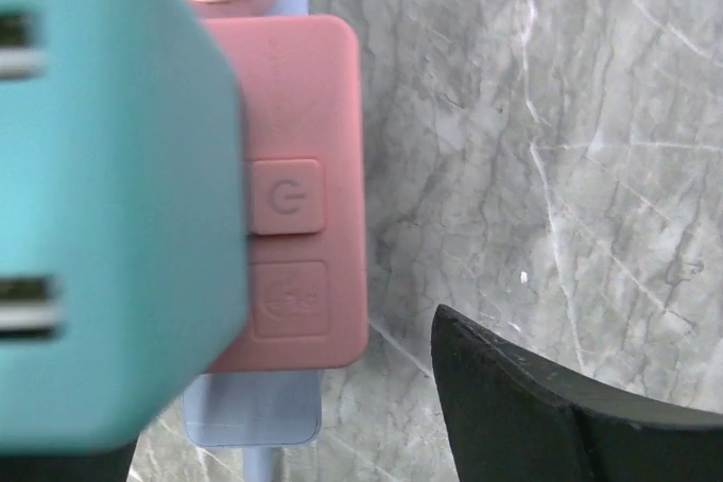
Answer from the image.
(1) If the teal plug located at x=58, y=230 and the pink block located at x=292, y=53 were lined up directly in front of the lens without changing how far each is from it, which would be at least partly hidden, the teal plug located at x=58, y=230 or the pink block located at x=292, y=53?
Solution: the pink block
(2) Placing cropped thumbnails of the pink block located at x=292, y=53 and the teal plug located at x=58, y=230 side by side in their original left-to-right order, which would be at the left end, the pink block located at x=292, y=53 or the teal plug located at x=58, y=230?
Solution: the teal plug
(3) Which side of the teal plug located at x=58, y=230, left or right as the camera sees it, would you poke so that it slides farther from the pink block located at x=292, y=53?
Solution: right
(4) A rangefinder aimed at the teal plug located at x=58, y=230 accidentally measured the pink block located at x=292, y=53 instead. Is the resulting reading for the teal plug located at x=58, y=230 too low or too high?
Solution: too high
